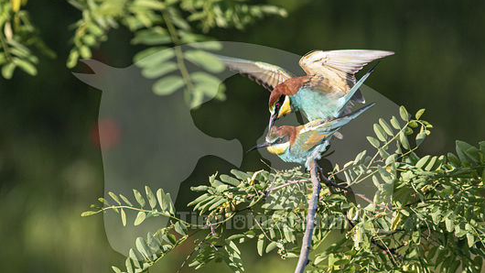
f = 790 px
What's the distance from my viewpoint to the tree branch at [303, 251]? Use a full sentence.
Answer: The z-distance from the camera to the tree branch at [303, 251] is 1.39 m.
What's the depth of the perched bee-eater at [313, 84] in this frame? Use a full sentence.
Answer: The perched bee-eater at [313, 84] sits 1.54 m from the camera.
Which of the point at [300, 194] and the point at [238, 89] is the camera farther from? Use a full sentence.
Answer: Depth comparison of the point at [300, 194] and the point at [238, 89]: the farther is the point at [238, 89].
